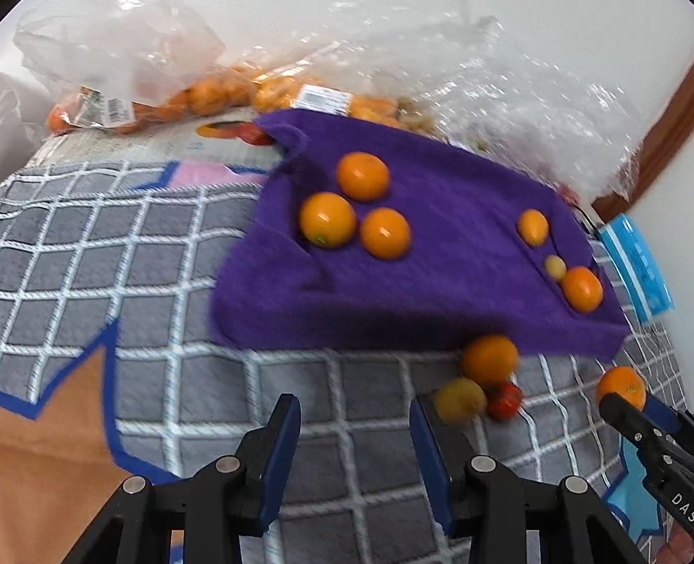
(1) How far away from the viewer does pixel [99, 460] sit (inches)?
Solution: 3.8 inches.
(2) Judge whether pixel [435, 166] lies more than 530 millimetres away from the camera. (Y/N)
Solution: N.
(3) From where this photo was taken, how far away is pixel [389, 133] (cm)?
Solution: 28.2 centimetres.
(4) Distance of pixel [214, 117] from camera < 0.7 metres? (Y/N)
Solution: Y.
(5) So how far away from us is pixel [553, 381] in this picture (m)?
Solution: 0.204 metres.
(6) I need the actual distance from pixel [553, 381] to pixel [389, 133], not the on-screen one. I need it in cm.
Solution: 25.8 centimetres.
